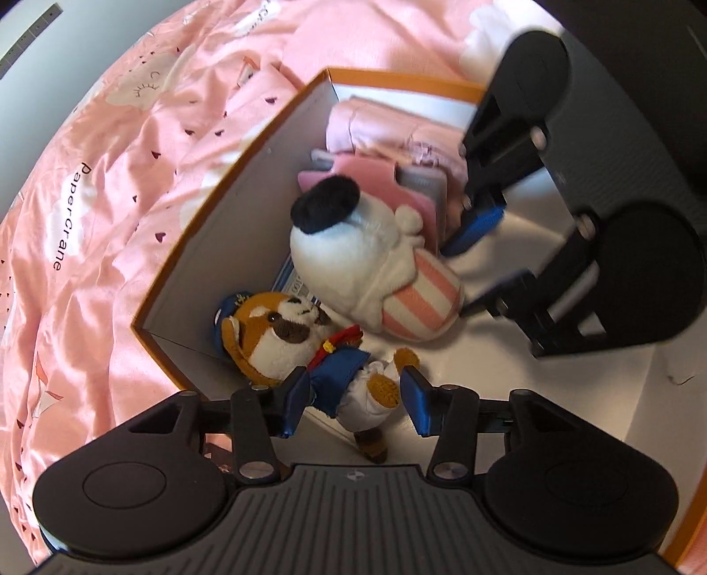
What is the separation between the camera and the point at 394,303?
0.160 metres

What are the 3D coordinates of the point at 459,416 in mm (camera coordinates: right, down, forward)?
(27, 31, 82)

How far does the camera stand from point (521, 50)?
7.8 centimetres

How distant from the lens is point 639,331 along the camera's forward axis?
2.62 inches

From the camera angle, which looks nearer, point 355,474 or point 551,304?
point 355,474

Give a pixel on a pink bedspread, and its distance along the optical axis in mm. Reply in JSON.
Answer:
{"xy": [111, 186], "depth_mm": 324}

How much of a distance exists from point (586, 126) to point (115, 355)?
32.2cm

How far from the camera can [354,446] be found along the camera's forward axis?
171 millimetres

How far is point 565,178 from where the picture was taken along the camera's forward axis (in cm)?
7.8

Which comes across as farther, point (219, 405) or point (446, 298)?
point (446, 298)

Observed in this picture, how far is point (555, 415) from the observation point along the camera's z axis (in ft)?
0.241

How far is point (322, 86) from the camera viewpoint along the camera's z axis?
0.581 ft

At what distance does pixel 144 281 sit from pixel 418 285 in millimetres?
226

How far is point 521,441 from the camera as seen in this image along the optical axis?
6.7 centimetres

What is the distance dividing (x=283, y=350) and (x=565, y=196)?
138 millimetres

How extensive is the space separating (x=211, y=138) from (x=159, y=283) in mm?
212

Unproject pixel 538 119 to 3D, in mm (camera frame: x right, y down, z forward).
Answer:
(58, -57, 82)

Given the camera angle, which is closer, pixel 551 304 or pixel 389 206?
pixel 551 304
